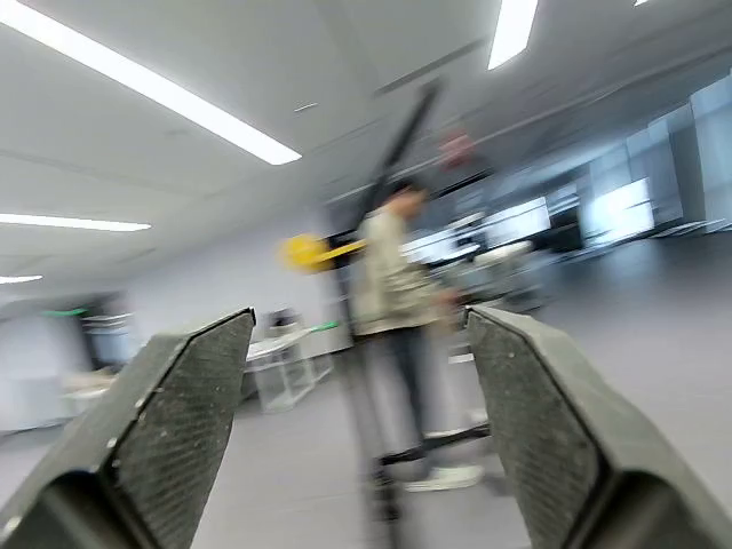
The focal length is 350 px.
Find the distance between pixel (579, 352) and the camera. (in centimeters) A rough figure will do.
6

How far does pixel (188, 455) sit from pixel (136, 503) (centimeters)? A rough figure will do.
1

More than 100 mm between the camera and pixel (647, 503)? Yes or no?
No.

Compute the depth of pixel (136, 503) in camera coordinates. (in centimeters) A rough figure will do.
6

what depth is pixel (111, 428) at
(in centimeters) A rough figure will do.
6

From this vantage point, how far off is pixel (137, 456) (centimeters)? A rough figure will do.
6

